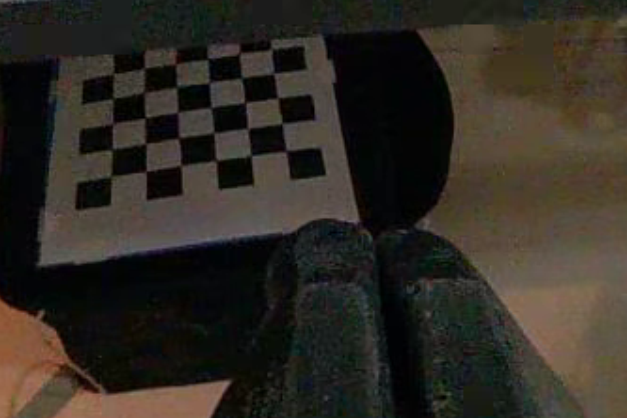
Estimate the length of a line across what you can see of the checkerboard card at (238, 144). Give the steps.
Actual span: about 26.5 cm
Endpoints: (49, 163), (341, 134)
Apparent span = sqrt((341 - 49)^2 + (163 - 134)^2) = 293 px
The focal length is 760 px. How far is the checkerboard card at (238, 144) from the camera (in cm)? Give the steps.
Depth = focal length * actual span / apparent span = 760 * 26.5 / 293 = 68.7 cm
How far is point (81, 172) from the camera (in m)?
0.671
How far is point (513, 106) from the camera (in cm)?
97.0
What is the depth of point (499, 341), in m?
0.070
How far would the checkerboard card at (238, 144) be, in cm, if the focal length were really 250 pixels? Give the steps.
Depth = focal length * actual span / apparent span = 250 * 26.5 / 293 = 22.6 cm
